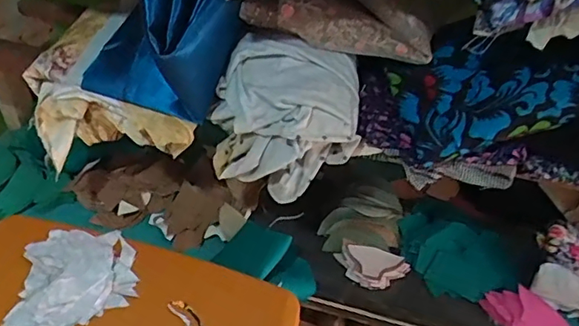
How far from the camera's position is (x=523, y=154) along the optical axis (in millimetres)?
680

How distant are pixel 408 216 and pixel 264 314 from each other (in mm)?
327

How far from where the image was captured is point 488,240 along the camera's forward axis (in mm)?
937

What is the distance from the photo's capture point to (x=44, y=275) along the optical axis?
699 millimetres

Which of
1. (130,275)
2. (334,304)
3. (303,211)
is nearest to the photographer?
(130,275)

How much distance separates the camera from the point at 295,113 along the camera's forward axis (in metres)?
0.663

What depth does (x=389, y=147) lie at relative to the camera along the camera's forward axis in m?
0.705

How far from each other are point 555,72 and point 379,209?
1.157ft

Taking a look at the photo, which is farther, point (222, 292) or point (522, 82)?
point (222, 292)

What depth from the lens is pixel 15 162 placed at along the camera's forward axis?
3.170ft

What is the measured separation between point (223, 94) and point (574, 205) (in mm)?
715

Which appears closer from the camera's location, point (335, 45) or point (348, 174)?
point (335, 45)

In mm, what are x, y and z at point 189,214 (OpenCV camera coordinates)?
(-177, 92, 927)

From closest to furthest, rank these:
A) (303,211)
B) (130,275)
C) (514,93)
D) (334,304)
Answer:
(514,93) < (130,275) < (334,304) < (303,211)

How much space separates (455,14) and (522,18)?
0.231 metres

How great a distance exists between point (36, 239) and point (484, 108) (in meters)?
0.638

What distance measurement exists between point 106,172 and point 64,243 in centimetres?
23.0

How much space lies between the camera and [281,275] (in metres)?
0.834

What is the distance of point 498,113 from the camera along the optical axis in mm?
648

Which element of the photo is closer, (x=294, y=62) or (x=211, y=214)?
(x=294, y=62)

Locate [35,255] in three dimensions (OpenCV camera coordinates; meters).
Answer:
(-0.360, 0.130, 0.722)

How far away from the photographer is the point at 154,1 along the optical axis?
62.6 cm

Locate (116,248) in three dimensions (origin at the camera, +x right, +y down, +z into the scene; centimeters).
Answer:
(-25.2, 12.4, 75.0)
